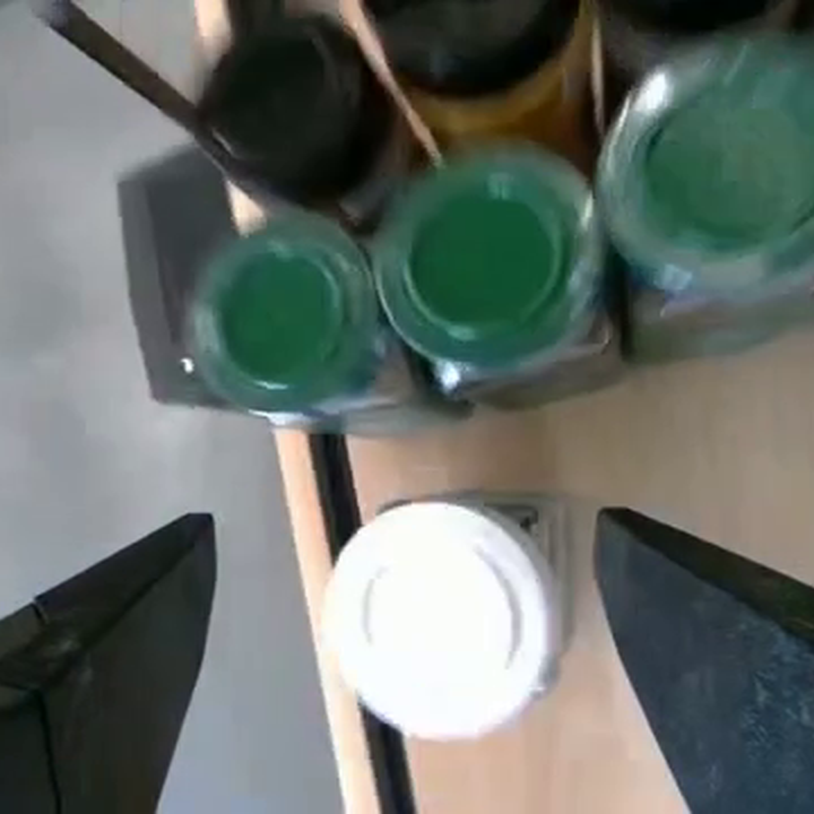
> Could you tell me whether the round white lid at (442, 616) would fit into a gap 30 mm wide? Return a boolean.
False
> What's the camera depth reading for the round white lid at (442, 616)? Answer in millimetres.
140
